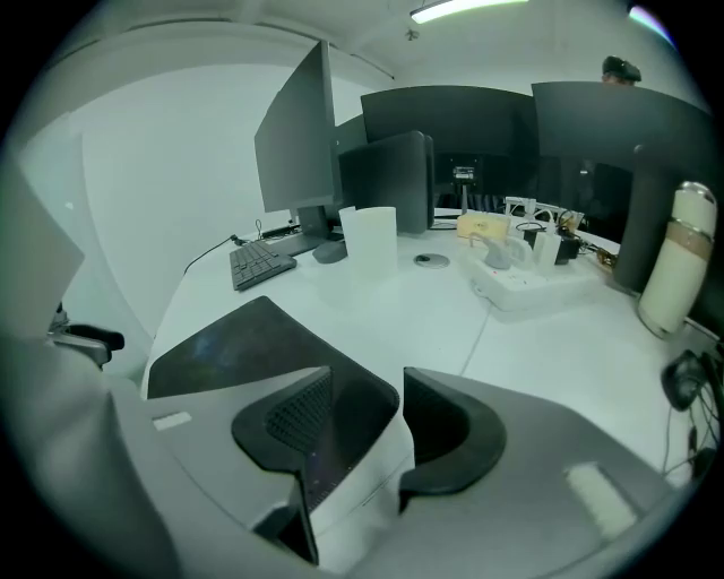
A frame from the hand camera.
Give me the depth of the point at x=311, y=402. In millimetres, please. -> Roughly 82 mm from the viewpoint.
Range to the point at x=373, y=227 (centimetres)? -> That's 23.0 cm.
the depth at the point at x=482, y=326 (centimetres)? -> It's 15.3 cm away.
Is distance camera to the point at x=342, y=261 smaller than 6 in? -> No.
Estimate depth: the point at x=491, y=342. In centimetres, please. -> Maybe 13.4 cm.
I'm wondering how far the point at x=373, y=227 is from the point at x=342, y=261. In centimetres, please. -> Close to 12.8 cm.
